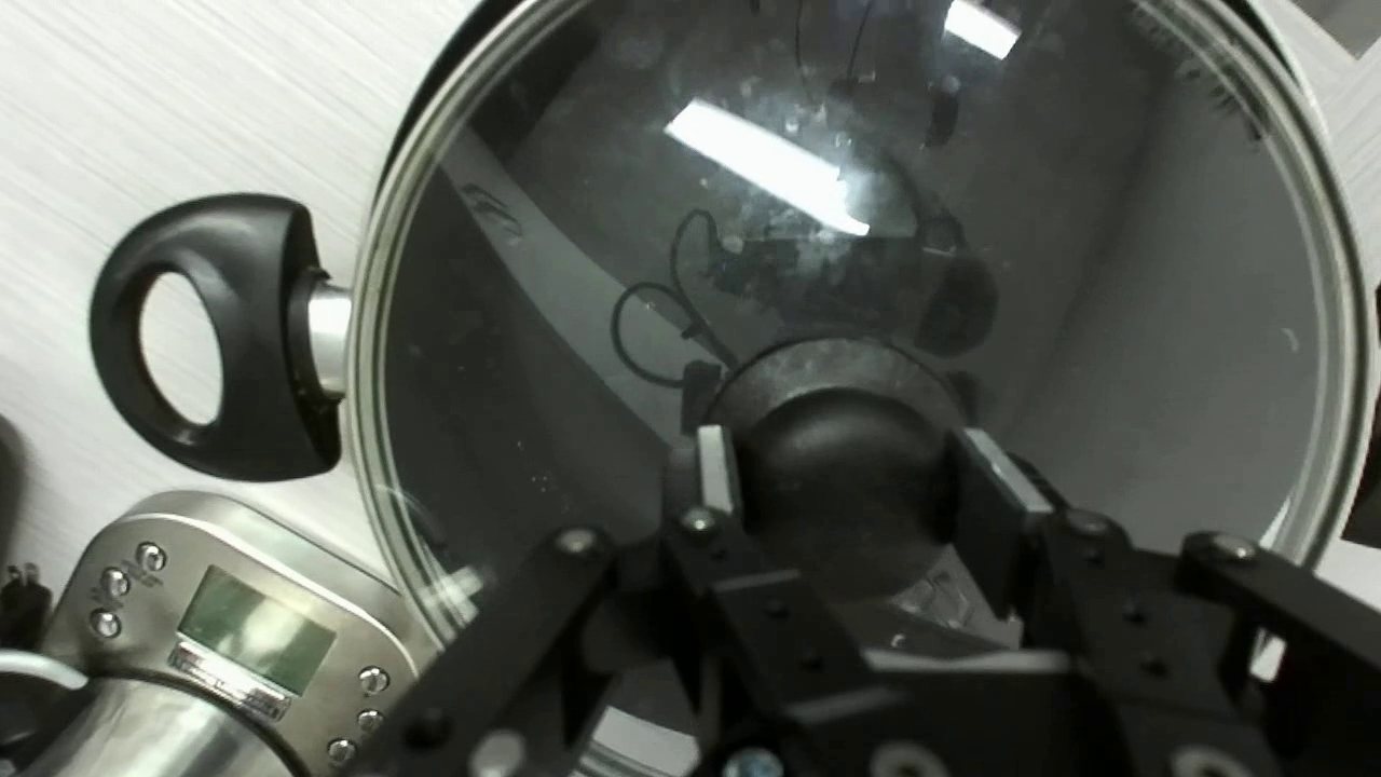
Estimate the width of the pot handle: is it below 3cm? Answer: no
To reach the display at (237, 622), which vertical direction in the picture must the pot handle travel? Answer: down
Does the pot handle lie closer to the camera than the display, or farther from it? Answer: closer
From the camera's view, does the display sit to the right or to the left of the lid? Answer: left
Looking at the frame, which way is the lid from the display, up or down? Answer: up
